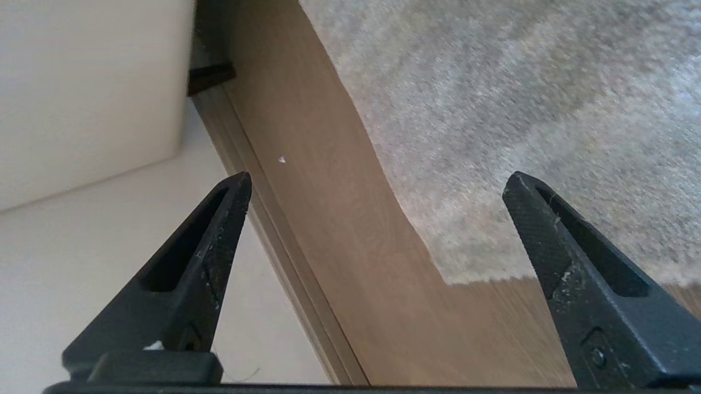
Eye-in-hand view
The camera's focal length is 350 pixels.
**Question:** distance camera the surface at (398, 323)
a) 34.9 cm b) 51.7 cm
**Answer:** b

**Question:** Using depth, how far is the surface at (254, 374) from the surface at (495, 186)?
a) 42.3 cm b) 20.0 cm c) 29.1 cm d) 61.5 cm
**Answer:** d

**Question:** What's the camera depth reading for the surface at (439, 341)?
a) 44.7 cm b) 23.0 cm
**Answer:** a

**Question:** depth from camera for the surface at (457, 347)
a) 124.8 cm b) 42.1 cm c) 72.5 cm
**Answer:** b

